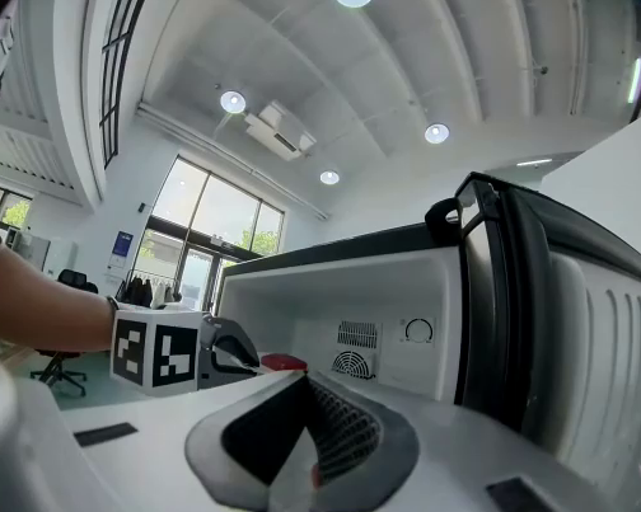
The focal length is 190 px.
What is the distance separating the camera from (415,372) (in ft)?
0.891

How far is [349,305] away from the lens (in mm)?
396

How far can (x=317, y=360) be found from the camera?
0.394 metres

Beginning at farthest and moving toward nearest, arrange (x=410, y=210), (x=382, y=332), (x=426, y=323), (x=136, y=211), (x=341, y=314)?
(x=410, y=210), (x=136, y=211), (x=341, y=314), (x=382, y=332), (x=426, y=323)

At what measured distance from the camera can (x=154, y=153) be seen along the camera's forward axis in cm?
302.3

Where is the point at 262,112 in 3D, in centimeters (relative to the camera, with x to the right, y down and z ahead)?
(-113.4, -299.0, 344.4)

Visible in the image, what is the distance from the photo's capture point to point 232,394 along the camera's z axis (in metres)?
0.066

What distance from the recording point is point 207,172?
13.146 feet

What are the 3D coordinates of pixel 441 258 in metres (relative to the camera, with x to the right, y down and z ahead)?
(0.088, 0.000, 0.129)

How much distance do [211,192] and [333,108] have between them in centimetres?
332.3

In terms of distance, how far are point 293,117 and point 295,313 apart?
14.541 ft

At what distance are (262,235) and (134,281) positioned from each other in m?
3.100

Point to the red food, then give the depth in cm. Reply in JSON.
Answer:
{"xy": [282, 361], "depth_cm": 31.3}

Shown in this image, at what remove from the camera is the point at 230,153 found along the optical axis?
386.3cm

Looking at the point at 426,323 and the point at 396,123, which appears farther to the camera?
the point at 396,123

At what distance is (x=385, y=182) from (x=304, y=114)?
8.428 feet

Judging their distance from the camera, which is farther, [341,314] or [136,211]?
[136,211]

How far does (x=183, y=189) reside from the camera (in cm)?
357.7
